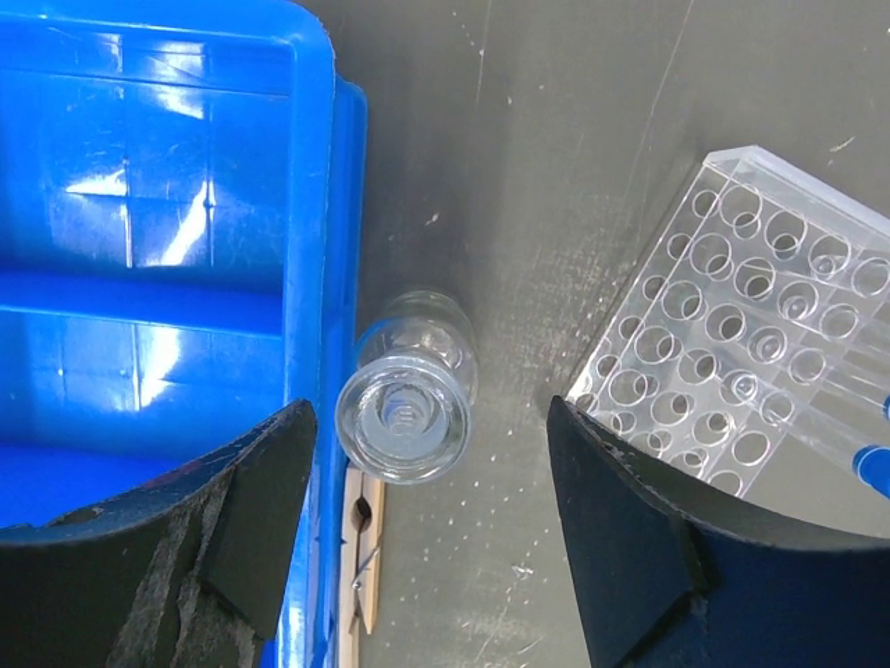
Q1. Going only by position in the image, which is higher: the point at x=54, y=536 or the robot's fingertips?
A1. the robot's fingertips

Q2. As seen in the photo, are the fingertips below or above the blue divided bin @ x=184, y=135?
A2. below

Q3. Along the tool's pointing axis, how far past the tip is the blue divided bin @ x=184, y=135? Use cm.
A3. 12.0 cm

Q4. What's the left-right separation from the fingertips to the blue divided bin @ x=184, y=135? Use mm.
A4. left 100 mm

